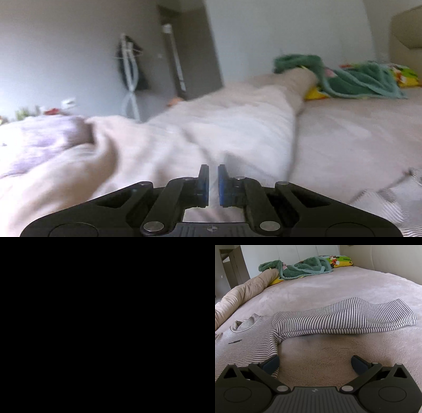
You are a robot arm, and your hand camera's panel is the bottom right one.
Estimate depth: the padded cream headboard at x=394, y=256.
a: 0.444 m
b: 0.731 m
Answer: a: 0.444 m
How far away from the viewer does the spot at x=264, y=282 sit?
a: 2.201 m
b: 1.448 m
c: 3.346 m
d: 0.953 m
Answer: d: 0.953 m
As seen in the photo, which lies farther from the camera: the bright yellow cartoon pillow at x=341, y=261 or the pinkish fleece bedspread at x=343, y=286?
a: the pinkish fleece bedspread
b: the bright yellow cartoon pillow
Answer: b: the bright yellow cartoon pillow
